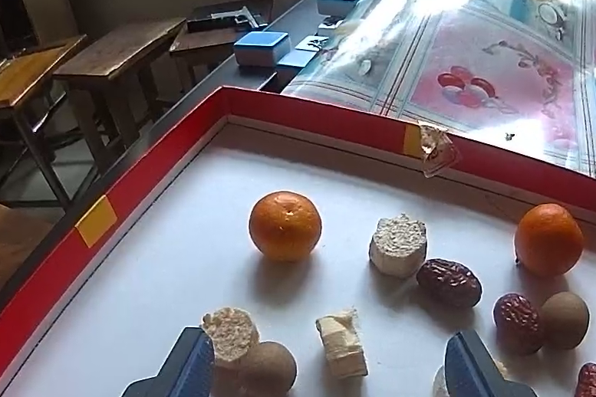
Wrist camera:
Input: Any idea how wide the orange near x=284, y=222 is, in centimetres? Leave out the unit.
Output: 3.3
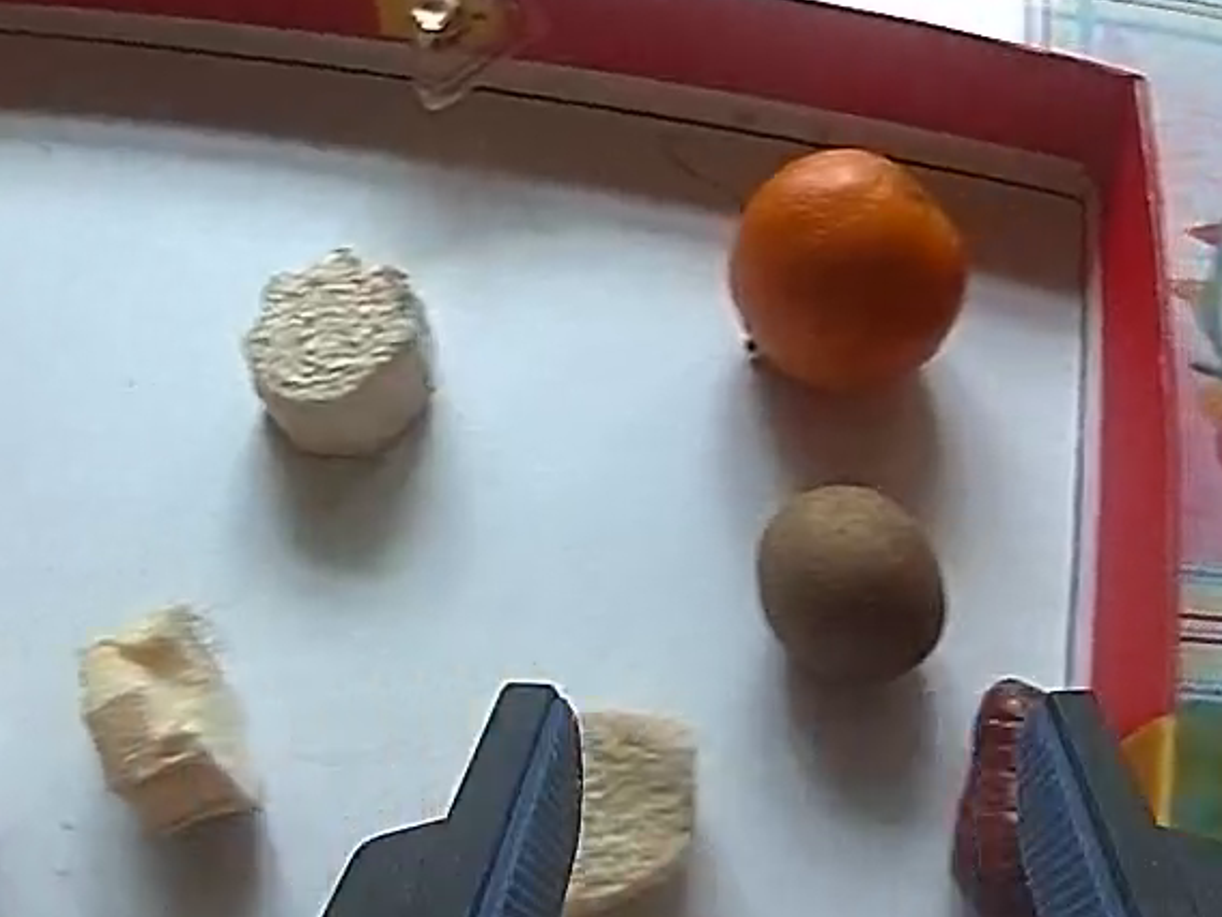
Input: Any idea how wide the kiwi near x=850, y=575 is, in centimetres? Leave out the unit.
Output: 2.4
